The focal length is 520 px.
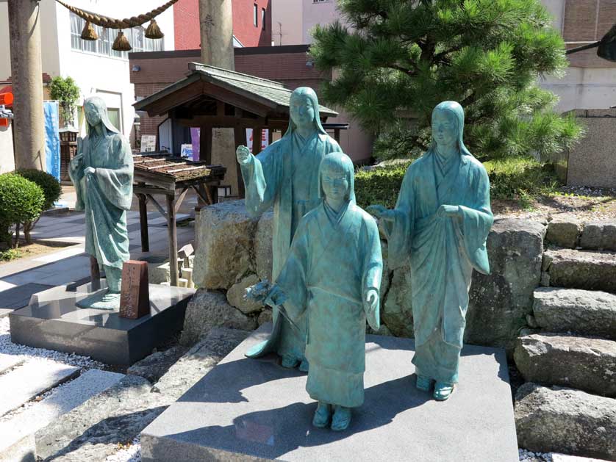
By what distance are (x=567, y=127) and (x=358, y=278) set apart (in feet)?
12.2

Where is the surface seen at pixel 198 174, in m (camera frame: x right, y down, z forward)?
(-1.57, -0.82, 7.47)

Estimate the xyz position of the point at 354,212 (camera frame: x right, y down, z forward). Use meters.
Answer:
(0.27, -0.11, 3.01)

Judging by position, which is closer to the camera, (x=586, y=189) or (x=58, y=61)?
(x=586, y=189)

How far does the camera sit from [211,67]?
8.53m

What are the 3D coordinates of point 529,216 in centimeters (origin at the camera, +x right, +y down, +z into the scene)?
(230, -15, 539)

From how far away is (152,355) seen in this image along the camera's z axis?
17.3ft

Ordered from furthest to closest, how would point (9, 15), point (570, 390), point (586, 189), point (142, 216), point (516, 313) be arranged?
point (9, 15) → point (142, 216) → point (586, 189) → point (516, 313) → point (570, 390)

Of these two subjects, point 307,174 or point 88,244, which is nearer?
point 307,174

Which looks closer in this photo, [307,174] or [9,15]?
[307,174]

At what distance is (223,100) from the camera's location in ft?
27.1

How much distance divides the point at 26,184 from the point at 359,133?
398 inches

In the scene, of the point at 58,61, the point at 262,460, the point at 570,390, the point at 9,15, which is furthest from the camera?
the point at 58,61

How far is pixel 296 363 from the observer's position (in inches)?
158

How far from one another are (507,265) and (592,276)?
28.4 inches

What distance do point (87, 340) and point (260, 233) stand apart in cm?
209

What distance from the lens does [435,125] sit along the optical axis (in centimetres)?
334

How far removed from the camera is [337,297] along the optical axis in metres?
2.99

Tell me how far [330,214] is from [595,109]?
17.6 ft

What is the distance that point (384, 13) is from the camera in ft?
20.4

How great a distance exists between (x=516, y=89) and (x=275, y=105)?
345cm

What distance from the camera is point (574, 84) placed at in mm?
13836

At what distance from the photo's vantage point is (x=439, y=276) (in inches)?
137
